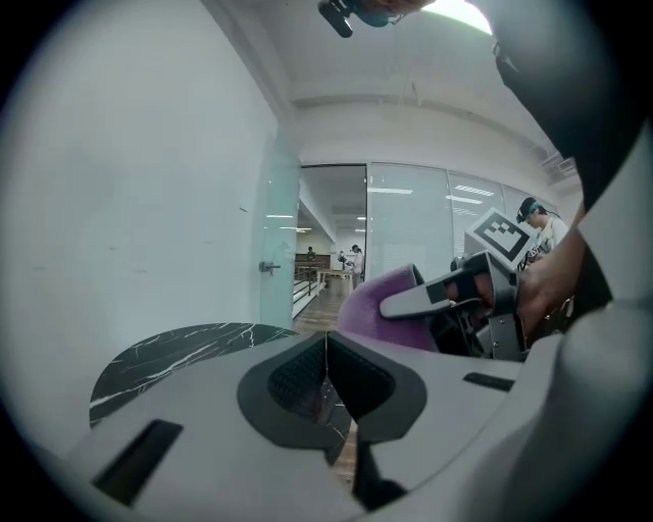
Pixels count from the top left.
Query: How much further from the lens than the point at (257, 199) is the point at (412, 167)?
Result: Something like 73 cm.
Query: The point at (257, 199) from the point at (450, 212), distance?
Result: Just about 248 cm.
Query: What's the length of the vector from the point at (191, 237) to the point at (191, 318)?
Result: Straight line: 41 cm.
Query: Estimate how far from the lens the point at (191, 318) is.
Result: About 59 cm from the camera.
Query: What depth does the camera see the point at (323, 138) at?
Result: 191 cm from the camera.
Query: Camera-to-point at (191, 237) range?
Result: Depth: 61 cm.
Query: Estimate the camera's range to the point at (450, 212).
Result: About 185 cm from the camera.
